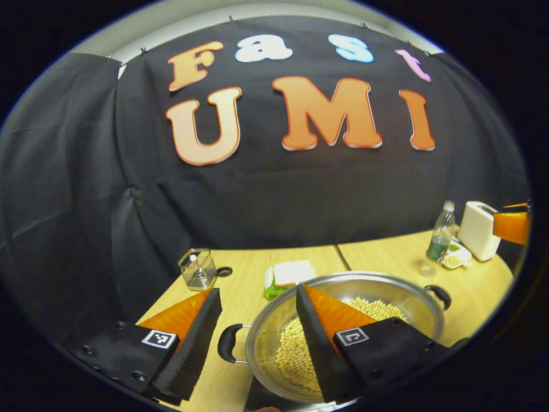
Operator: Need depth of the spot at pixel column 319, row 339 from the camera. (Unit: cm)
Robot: 6.8cm
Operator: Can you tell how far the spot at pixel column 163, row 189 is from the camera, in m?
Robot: 0.658m
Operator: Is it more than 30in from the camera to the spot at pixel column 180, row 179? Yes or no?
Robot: no
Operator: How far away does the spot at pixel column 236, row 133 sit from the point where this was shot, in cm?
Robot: 55.5cm
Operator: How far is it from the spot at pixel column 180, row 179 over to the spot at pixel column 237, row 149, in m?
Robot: 0.267m
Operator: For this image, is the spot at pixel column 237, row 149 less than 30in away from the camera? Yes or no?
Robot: yes
